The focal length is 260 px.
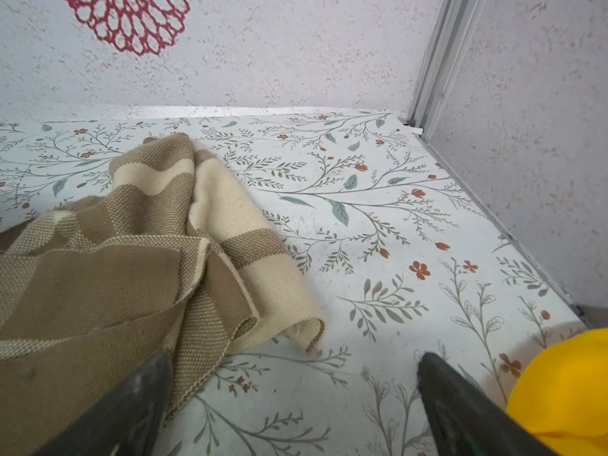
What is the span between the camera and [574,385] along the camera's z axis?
14.3 cm

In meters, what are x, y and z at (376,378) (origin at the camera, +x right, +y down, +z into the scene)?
(0.046, 0.089, 0.165)

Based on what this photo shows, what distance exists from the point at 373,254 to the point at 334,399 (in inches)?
4.55

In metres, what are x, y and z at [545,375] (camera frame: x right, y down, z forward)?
(0.135, 0.077, 0.149)

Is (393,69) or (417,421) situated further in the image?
(393,69)

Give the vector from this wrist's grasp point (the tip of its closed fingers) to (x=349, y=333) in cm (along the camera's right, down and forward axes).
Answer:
(3.5, 2.1, 8.8)

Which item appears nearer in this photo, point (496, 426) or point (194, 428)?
point (496, 426)

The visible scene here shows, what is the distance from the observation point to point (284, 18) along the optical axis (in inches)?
14.86

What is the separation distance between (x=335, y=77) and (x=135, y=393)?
473 millimetres

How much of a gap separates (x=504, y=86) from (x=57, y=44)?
0.622 meters

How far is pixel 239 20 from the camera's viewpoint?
0.372 m

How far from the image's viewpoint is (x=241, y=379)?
0.161 meters

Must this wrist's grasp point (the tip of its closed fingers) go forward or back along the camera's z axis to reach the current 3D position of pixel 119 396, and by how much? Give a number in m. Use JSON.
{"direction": "back", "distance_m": 0.026}

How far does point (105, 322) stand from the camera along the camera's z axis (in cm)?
15.0

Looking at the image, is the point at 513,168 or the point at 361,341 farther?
the point at 513,168

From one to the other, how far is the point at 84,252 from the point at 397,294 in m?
0.236

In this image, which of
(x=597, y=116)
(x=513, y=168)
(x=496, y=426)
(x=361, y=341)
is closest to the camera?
(x=496, y=426)

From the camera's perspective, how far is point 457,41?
0.387 m

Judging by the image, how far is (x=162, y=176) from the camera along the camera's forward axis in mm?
251

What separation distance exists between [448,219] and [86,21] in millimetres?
538

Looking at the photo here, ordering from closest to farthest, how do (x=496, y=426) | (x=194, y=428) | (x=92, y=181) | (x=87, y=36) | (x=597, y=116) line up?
(x=496, y=426), (x=194, y=428), (x=597, y=116), (x=92, y=181), (x=87, y=36)

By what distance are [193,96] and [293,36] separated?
188mm

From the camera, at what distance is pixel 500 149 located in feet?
1.103

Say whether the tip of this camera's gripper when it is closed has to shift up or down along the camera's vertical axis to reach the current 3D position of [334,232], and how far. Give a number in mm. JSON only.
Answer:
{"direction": "up", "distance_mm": 45}

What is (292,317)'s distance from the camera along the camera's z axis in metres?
0.180

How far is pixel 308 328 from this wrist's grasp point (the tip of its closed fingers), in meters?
0.090

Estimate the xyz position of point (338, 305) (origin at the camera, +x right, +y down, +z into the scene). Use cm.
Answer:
(2.6, 5.5, 19.8)
